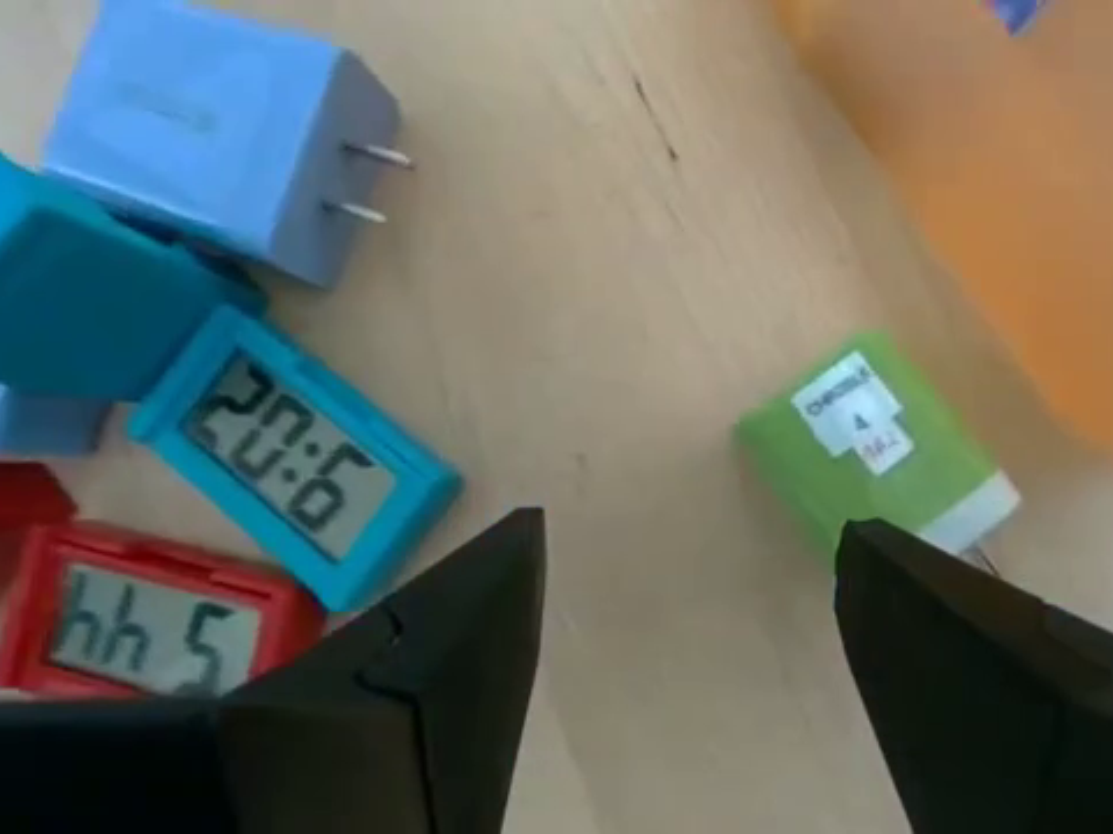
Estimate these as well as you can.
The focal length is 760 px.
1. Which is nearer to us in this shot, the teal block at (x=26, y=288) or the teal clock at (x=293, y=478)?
The teal block
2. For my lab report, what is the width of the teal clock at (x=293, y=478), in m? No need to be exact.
Approximately 0.03 m
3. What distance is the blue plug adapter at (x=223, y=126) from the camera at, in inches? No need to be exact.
Approximately 6 in
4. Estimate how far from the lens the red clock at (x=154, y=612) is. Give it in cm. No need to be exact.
Approximately 15 cm
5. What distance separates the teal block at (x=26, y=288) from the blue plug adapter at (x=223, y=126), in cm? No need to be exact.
Approximately 5 cm
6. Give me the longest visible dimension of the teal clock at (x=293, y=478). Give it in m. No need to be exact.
Approximately 0.06 m
